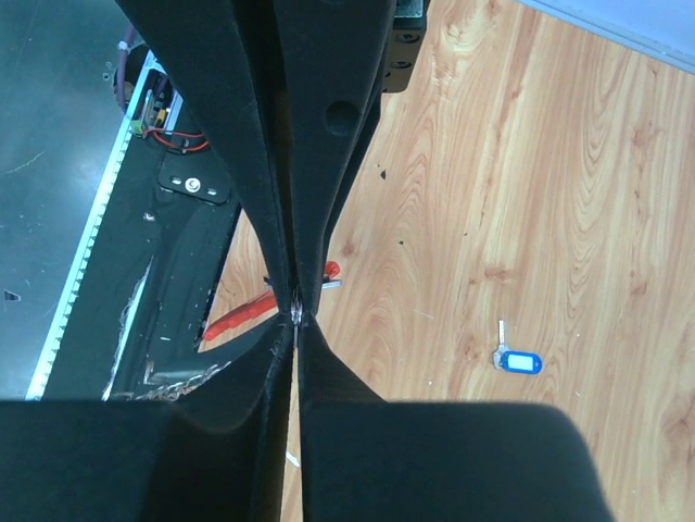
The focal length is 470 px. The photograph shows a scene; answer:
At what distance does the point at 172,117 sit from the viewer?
0.448 m

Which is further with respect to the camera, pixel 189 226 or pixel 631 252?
pixel 631 252

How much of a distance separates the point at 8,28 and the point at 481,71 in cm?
49.0

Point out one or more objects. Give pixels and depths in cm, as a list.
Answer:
- blue-and-white key [518,362]: 51.4 cm

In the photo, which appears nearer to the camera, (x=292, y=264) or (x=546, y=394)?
(x=292, y=264)

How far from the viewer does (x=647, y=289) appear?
1.861 feet

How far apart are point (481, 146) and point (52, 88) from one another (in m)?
0.445

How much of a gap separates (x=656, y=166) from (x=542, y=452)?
0.673m

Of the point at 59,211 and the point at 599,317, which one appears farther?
the point at 599,317

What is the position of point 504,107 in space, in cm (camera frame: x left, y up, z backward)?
(-17.8, 17.5, -54.3)

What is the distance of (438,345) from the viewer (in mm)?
498

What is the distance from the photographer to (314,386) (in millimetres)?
84

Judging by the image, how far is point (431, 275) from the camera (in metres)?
0.503

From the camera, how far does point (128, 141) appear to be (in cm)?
43.6

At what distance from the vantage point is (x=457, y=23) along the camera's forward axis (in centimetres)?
53.8

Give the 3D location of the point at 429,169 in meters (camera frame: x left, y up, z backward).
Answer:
(-0.088, 0.100, -0.513)

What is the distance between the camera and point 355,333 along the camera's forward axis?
477mm

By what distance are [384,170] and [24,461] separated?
488 millimetres
